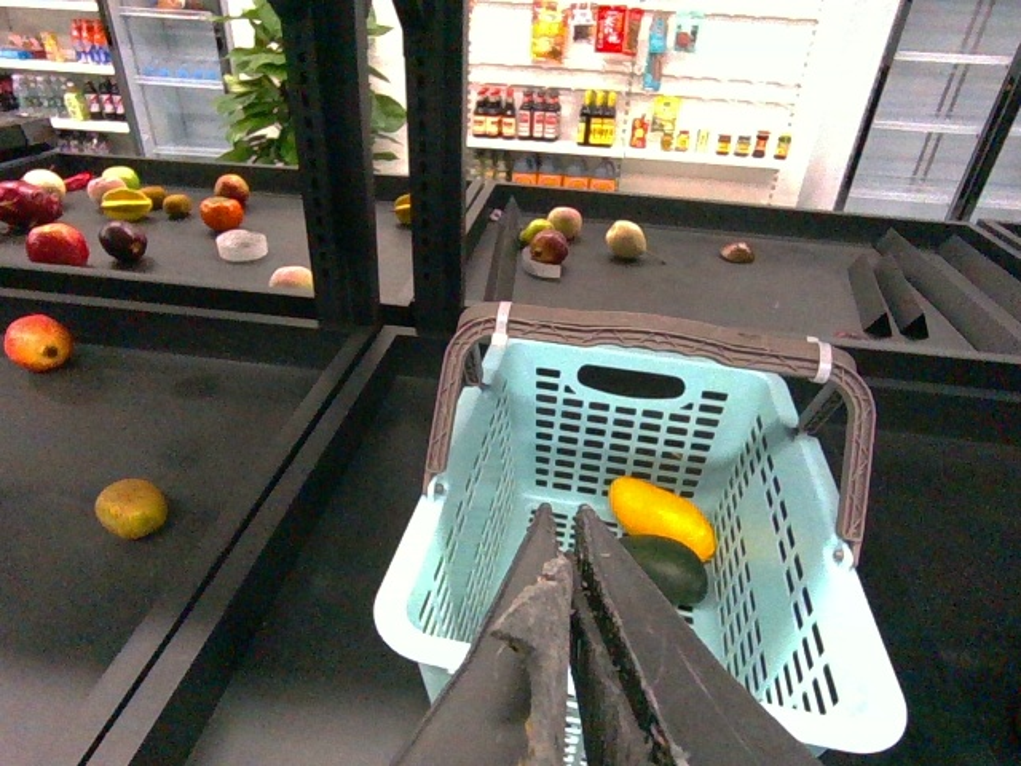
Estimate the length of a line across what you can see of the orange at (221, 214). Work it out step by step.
Physical span: about 9.1 cm
Endpoints: (200, 214), (243, 214)
Span in pixels = 243 - 200 = 43 px
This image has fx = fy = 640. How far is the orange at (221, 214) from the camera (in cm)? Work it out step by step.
Distance from the camera = focal length * physical span / span in pixels = 640 * 9.1 / 43 = 135.4 cm
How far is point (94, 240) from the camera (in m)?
1.343
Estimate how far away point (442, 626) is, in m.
0.436
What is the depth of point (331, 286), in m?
0.891
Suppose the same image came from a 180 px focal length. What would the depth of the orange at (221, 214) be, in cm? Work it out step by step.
Distance from the camera = focal length * physical span / span in pixels = 180 * 9.1 / 43 = 38.1 cm
